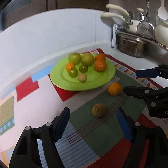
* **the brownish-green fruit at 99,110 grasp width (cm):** 2.9
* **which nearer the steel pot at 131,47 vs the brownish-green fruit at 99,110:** brownish-green fruit
